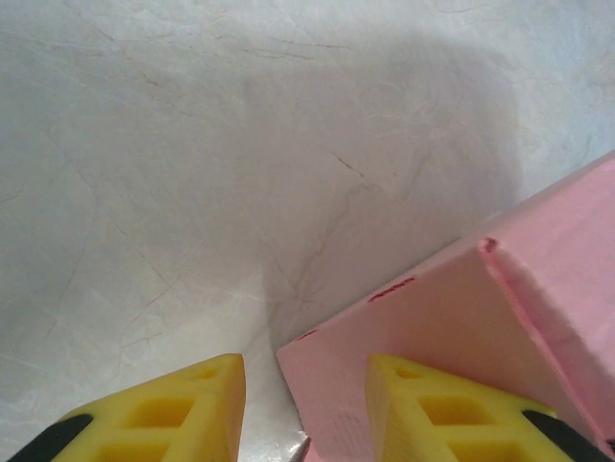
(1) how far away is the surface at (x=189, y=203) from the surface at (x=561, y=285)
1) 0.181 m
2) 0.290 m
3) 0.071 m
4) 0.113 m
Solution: 4
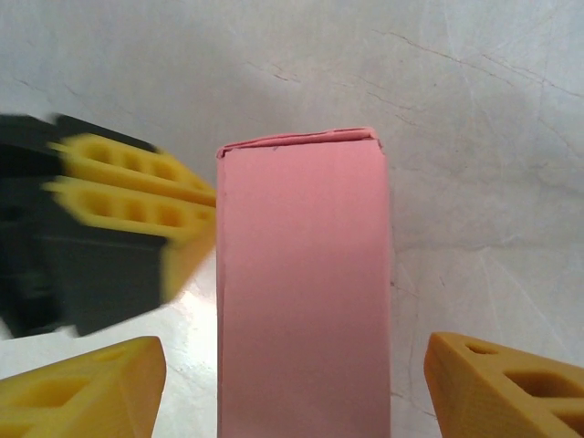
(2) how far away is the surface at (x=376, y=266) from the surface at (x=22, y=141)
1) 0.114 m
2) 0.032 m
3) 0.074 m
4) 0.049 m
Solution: 1
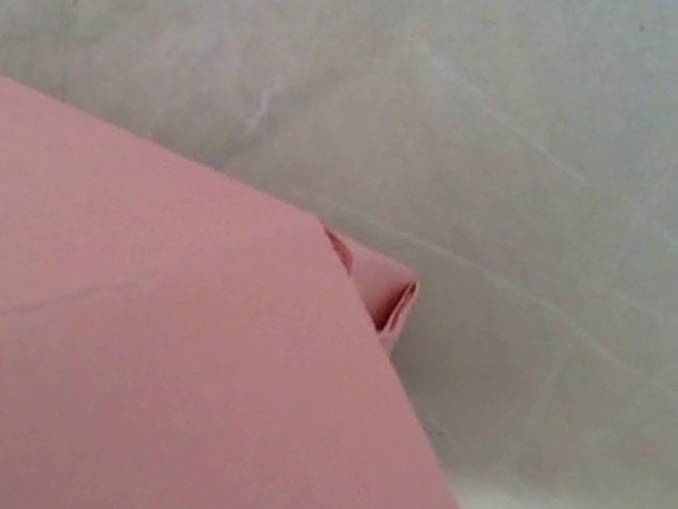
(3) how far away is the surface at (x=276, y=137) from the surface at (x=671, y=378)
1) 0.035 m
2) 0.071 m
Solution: 2
